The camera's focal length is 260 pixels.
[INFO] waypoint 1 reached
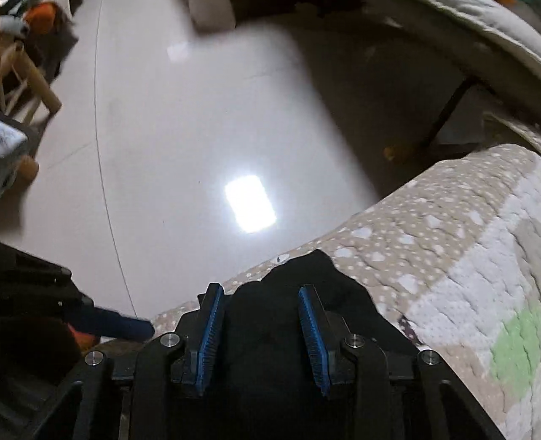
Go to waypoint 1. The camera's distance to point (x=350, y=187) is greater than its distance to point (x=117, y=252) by 77 millimetres.
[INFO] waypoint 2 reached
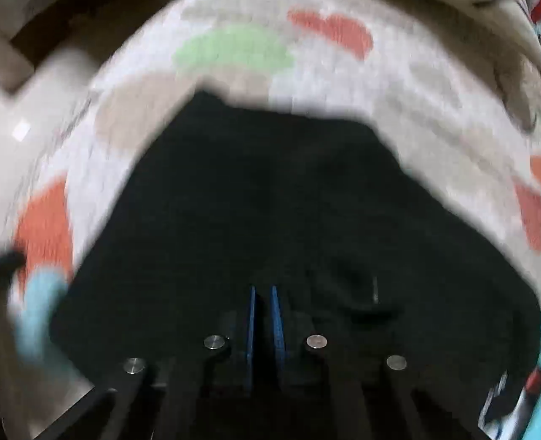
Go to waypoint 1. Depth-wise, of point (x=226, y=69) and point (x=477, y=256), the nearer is point (x=477, y=256).
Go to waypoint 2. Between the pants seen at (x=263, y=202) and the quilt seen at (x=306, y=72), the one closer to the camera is the pants.
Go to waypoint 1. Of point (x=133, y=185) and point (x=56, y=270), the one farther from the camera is point (x=133, y=185).
